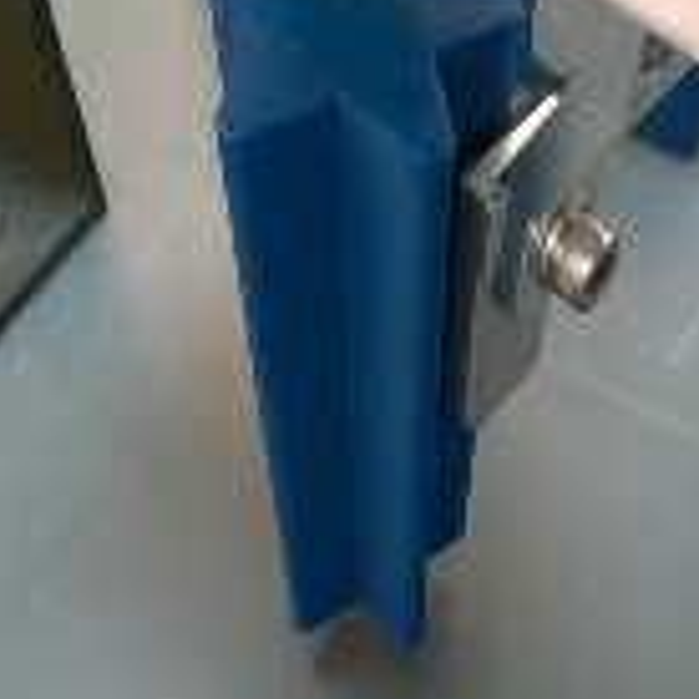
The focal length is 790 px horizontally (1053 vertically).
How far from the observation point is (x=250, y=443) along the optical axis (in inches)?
8.59

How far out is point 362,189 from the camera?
0.363 ft

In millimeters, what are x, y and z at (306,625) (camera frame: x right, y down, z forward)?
(-9, 44, 167)

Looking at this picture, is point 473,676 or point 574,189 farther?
point 473,676

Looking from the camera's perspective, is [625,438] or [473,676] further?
[625,438]

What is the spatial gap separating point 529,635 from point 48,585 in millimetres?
121

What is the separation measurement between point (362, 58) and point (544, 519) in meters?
0.118

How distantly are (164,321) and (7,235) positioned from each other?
0.059m

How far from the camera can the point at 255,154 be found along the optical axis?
4.10 inches

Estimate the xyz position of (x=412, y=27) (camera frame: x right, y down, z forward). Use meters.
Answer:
(0.009, -0.034, 0.117)

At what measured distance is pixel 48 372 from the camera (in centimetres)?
23.7

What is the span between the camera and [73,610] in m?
0.196

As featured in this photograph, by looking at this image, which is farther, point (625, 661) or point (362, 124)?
point (625, 661)

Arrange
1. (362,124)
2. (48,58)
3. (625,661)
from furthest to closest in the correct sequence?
(48,58), (625,661), (362,124)

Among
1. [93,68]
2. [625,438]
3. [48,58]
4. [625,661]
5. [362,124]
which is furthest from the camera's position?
[93,68]

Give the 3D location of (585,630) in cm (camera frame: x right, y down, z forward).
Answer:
(5.6, 5.0, 18.3)

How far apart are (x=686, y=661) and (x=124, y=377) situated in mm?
162

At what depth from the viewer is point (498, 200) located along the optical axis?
0.111 m

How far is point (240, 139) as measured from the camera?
10.3 cm

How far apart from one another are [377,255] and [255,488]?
0.353 ft

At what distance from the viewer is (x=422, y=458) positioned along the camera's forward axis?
0.431ft

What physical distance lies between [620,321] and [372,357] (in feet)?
0.433

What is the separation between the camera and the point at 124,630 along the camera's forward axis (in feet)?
0.629
